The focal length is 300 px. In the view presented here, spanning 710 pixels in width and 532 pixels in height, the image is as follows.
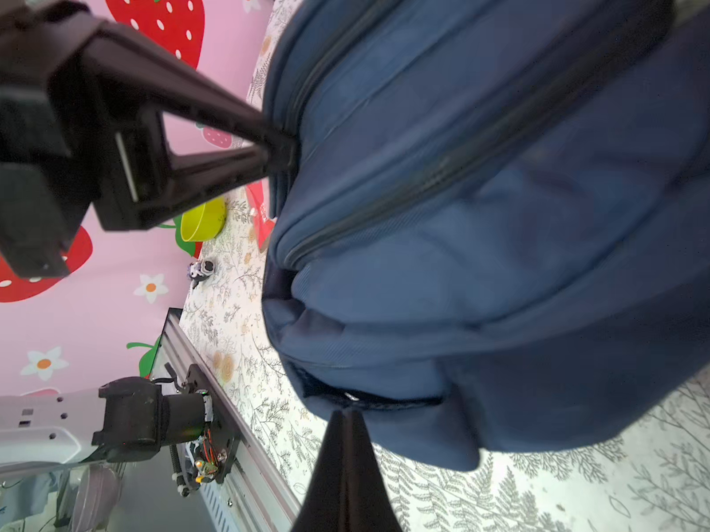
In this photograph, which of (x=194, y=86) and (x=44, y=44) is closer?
(x=44, y=44)

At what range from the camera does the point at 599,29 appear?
7.5 centimetres

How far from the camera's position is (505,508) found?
194mm

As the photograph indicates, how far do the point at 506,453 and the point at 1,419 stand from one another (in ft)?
1.471

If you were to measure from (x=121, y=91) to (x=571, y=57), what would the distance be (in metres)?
0.137

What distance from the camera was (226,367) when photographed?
463 millimetres

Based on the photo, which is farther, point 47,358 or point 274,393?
point 47,358

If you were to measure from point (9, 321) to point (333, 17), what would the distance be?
2.466 ft

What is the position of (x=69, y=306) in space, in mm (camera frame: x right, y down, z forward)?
(-551, 73, 560)

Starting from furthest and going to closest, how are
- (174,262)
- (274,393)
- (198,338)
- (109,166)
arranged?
(174,262)
(198,338)
(274,393)
(109,166)

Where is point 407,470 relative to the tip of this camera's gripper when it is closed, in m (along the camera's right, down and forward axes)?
(0.045, 0.103, 0.145)

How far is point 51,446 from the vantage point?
301mm

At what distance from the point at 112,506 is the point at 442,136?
3.200 ft

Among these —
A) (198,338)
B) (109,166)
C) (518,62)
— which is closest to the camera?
(518,62)

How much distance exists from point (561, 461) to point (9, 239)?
27.3 cm

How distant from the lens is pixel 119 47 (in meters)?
0.105

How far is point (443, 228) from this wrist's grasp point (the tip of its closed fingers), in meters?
0.066

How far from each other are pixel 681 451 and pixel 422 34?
0.214 metres

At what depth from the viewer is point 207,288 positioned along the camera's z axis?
0.567m

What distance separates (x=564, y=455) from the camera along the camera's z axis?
180 mm

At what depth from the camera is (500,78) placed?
0.077 meters

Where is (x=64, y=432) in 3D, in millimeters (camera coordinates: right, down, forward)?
(-308, 166, 311)

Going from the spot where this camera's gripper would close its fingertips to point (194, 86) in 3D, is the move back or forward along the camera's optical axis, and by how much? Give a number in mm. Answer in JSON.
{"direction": "forward", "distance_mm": 21}

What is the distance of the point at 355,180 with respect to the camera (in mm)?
88

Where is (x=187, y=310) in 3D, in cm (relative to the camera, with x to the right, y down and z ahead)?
(-35.3, 8.7, 61.9)

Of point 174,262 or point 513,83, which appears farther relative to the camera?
point 174,262

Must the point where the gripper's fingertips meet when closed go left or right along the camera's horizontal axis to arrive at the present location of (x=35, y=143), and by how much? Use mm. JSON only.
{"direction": "left", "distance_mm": 87}
